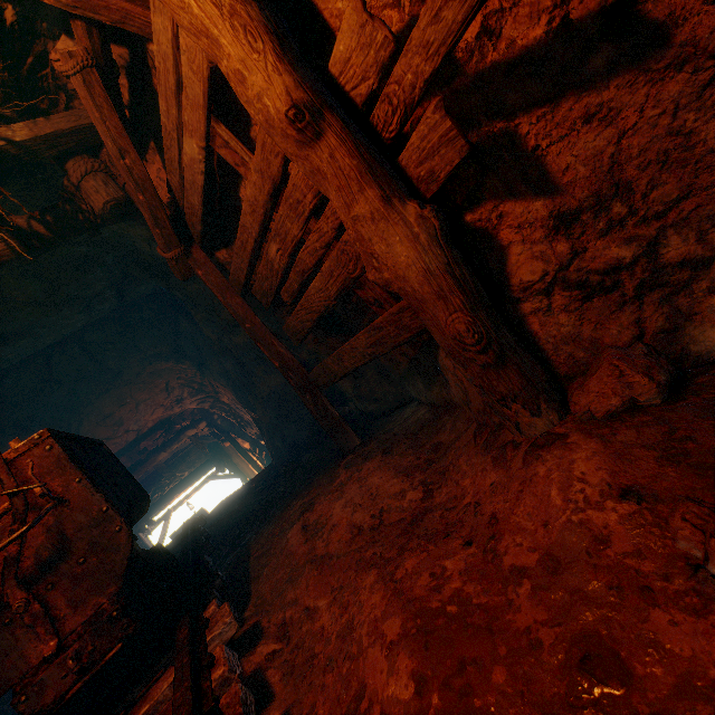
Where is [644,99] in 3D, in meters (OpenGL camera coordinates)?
(1.08, 0.97, -1.34)

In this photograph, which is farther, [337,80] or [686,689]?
[337,80]

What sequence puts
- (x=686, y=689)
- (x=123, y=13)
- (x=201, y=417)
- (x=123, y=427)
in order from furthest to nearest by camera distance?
(x=201, y=417) > (x=123, y=427) > (x=123, y=13) > (x=686, y=689)

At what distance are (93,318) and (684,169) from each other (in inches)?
337

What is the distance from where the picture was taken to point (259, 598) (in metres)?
2.61

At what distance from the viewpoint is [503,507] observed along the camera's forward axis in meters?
1.55

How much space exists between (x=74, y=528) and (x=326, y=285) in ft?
6.78

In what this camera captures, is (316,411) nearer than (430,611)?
No

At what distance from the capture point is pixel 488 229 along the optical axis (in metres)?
1.68

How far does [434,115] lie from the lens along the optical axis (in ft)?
4.63

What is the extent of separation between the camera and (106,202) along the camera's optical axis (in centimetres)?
361

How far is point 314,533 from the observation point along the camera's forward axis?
8.89 feet

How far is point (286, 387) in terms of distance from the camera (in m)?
6.44

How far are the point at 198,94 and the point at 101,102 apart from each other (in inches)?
42.9

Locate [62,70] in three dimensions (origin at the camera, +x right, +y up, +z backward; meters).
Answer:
(-2.15, 2.09, -2.60)

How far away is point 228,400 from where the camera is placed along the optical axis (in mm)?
10258

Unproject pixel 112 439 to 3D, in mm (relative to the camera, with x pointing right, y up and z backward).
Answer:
(-6704, -2245, -9773)

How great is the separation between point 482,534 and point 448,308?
3.26 feet

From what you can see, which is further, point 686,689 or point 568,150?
point 568,150

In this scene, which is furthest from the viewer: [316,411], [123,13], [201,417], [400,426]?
[201,417]

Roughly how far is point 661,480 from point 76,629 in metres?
2.67

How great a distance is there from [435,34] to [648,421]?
5.25 feet

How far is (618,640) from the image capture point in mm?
927
